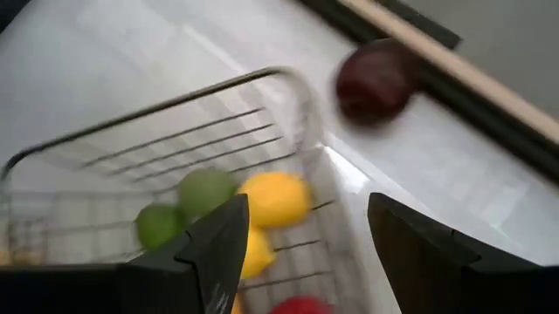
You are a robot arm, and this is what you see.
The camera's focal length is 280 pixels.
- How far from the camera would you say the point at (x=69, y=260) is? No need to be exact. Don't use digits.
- Twelve inches
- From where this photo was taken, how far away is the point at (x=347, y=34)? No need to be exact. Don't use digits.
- Twelve inches
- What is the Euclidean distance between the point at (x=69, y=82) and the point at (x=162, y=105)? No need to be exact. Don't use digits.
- Six inches
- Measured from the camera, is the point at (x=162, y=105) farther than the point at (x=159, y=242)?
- Yes
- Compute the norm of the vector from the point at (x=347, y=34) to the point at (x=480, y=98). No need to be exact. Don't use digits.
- Six inches
